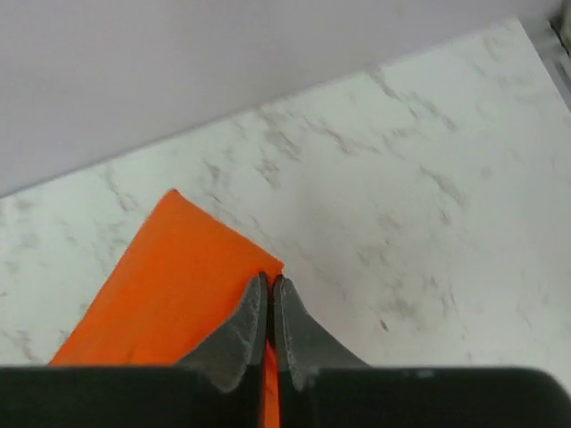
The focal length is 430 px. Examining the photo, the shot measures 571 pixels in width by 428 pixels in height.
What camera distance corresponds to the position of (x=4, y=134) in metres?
0.57

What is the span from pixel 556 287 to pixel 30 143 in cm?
68.7

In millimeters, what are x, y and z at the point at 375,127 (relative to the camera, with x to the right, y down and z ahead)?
(118, -113, 572)

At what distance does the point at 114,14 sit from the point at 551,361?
57.0cm

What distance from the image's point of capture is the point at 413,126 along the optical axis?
0.56 metres

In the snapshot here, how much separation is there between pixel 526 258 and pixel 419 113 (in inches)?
8.69

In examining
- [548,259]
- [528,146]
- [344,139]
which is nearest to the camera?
[548,259]

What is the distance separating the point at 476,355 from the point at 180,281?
1.256 feet

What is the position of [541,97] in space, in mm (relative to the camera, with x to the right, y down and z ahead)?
(310, -140, 527)

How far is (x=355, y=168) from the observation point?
1.831ft

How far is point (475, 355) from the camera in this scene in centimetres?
44.6

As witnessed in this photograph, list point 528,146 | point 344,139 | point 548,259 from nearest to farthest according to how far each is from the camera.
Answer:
point 548,259
point 528,146
point 344,139

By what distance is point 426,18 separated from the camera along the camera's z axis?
1.790ft

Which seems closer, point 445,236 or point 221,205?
point 445,236

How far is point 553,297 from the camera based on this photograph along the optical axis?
447 millimetres

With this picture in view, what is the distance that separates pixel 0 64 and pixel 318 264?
0.43m

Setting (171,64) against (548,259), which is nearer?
(548,259)

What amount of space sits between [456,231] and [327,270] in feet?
0.51

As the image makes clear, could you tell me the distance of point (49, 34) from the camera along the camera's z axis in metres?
0.46

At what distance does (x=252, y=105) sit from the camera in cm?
63.2

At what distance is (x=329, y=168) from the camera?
22.37 inches

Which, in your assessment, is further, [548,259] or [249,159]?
[249,159]

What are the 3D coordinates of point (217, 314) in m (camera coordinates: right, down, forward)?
(-0.026, 0.039, 0.165)
